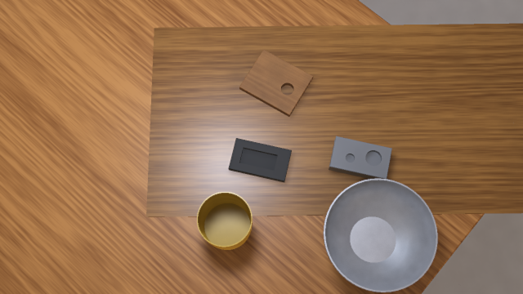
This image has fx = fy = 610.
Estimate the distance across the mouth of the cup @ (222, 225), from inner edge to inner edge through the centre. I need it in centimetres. 7
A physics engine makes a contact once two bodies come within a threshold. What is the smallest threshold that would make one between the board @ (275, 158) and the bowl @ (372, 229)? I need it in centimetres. 8
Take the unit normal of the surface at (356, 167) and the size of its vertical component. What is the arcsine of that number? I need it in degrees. 89
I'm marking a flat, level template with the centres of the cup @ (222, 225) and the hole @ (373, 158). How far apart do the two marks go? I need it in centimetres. 21
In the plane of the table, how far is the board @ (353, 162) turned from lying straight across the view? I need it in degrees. 13
